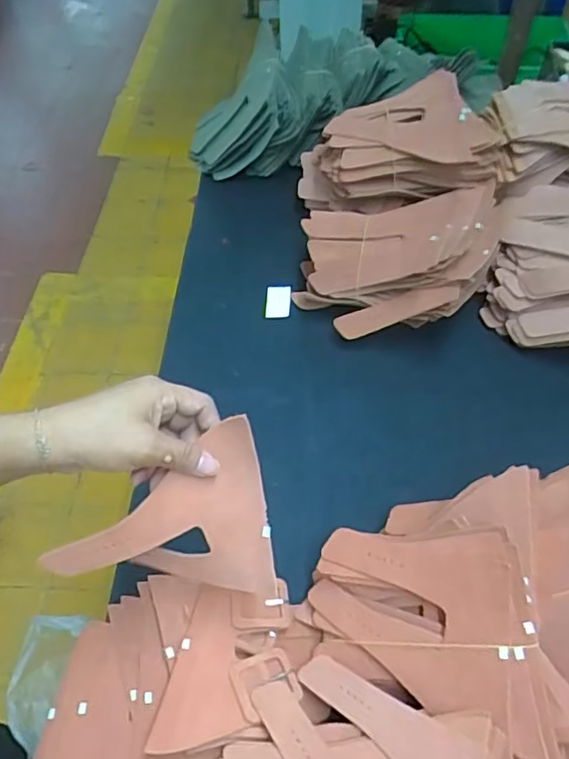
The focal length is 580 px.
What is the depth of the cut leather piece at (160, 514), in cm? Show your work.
Edges: (38, 561), (274, 561)
Real size ≈ 17.7 cm
Size in pixels = 274 − 38 = 236 px
Depth = focal length × real size / size in pixels = 580 × 17.7 / 236 = 43.5 cm
